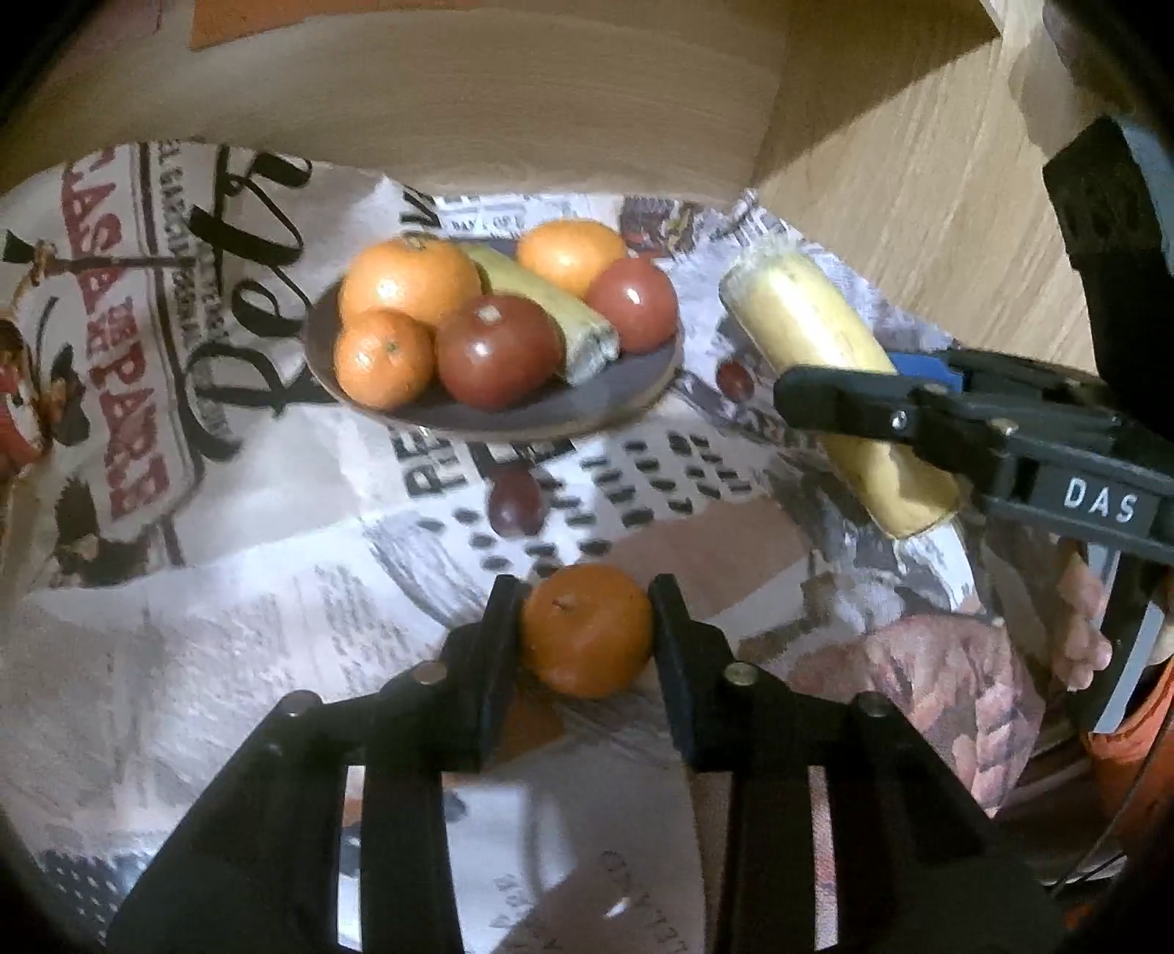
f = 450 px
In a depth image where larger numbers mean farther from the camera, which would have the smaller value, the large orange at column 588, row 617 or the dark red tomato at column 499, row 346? the large orange
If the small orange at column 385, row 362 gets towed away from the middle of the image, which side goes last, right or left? right
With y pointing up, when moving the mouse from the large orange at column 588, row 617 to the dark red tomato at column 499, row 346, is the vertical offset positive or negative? positive
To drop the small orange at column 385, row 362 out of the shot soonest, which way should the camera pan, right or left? right
